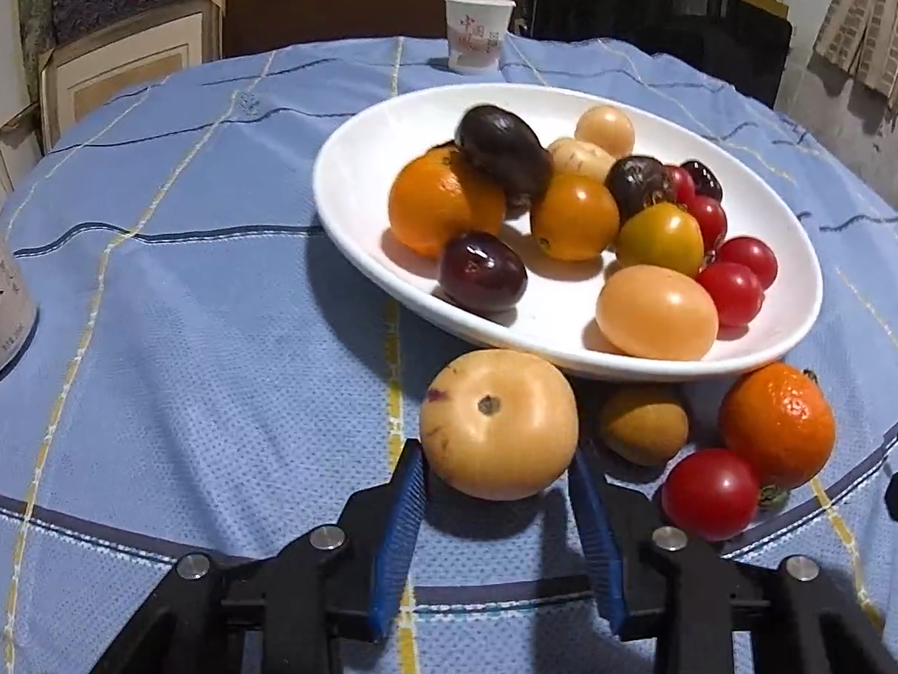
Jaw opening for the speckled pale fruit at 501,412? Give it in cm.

Roughly 4.0 centimetres.

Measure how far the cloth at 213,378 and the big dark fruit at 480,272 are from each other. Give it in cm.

Roughly 10.3 centimetres.

